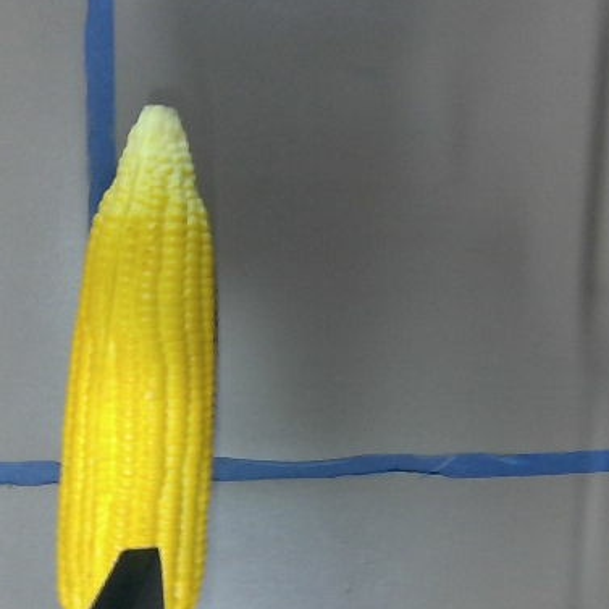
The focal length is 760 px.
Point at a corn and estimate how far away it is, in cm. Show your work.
Location: (141, 385)
Endpoints: (71, 364), (213, 373)
Apparent size = √((213 − 71)² + (373 − 364)²) = 142 px
True size ≈ 4.8 cm
Distance = focal length × true size / apparent size = 760 × 4.8 / 142 = 25.7 cm
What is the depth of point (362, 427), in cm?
31.6
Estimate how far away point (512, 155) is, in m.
0.30
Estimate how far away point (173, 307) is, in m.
0.25
